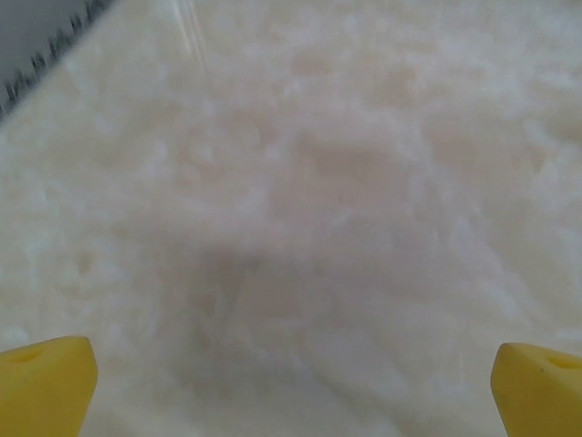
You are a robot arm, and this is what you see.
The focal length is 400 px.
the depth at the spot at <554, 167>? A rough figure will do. 228 mm
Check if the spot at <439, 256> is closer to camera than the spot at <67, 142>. yep
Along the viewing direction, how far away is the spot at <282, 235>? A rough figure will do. 212 mm
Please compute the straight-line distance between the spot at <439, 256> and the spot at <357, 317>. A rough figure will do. 53 mm
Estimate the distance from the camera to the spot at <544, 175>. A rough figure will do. 225 mm
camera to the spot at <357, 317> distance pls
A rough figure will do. 188 mm
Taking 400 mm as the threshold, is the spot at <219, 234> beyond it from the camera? nope
